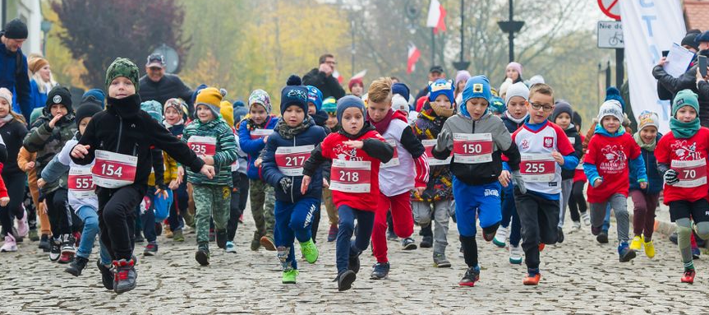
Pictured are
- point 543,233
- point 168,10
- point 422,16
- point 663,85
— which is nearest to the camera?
point 543,233

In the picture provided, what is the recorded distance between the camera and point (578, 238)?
15559 millimetres

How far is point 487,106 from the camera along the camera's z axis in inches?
430

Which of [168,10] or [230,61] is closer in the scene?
[168,10]

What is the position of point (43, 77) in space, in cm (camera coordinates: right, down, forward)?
(-427, -110, 1695)

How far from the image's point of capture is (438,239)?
40.1 feet

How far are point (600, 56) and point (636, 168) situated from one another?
51965 mm

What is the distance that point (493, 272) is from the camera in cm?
1170

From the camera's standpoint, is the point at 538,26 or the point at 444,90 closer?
the point at 444,90

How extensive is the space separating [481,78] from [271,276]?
8.50ft

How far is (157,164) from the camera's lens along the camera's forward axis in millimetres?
10116

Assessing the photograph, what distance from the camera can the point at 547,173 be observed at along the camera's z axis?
11.2 m

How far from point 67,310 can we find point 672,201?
547 cm

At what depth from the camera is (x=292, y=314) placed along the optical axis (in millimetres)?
8759

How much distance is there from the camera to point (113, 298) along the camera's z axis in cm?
984

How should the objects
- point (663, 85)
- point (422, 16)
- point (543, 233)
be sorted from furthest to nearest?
point (422, 16) > point (663, 85) > point (543, 233)

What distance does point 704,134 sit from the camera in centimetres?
1134

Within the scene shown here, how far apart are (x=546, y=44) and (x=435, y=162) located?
165ft

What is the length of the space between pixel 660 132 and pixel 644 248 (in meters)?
2.60

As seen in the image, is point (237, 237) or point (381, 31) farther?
point (381, 31)

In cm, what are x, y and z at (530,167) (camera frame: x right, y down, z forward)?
(161, 9, 1127)

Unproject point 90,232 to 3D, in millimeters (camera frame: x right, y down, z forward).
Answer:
(-2445, 693, 11436)

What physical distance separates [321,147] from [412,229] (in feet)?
5.14
